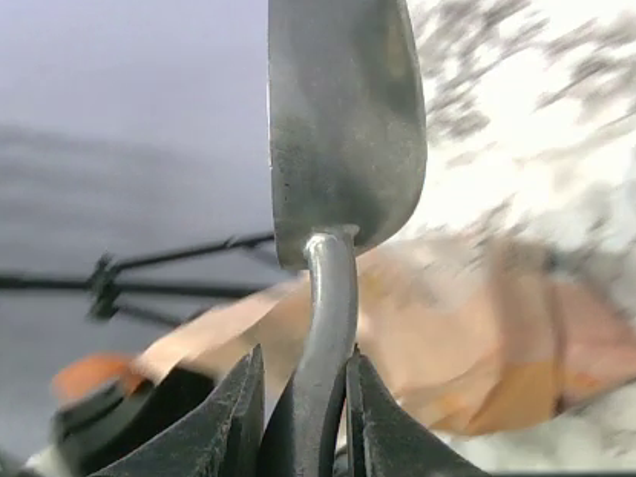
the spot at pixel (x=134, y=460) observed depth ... 3.3 in
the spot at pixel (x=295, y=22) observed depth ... 5.9 in
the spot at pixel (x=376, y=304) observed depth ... 11.8 in
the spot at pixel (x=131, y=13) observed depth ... 31.6 in
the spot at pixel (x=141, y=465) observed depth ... 3.2 in
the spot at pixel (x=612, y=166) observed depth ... 14.8 in
